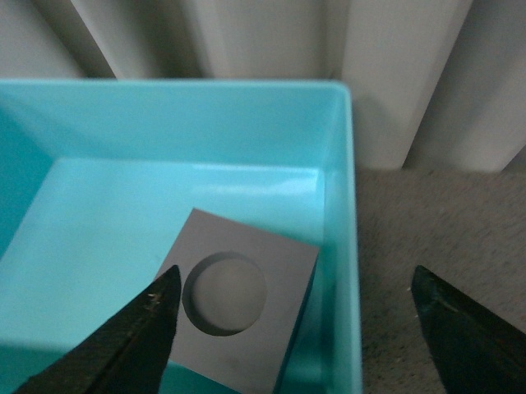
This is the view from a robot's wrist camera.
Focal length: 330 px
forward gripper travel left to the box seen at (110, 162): 0.251m
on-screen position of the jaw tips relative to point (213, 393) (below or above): Above
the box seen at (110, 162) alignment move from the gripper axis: Left by 0.175m / down by 0.071m
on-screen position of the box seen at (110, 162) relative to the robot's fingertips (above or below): Above
